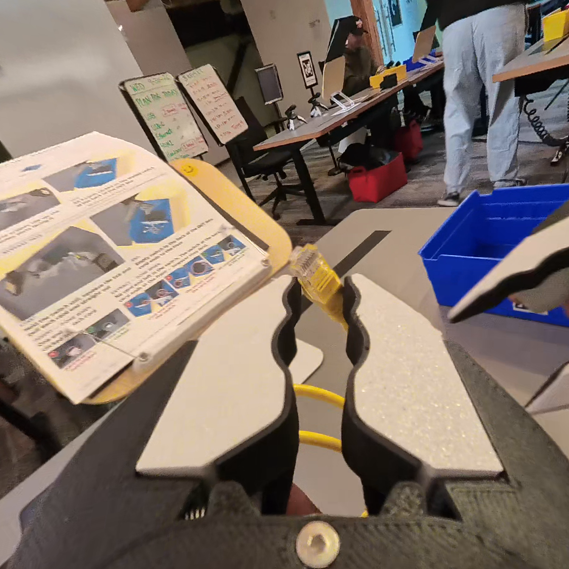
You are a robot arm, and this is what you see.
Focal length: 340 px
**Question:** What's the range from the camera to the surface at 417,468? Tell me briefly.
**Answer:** 0.06 meters, roughly.

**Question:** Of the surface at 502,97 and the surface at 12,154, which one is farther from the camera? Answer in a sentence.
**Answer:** That's the surface at 12,154.

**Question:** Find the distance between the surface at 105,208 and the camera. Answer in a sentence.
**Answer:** The camera is 0.49 meters from the surface at 105,208.

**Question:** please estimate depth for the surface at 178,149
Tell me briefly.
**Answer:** Maybe 1.55 meters.

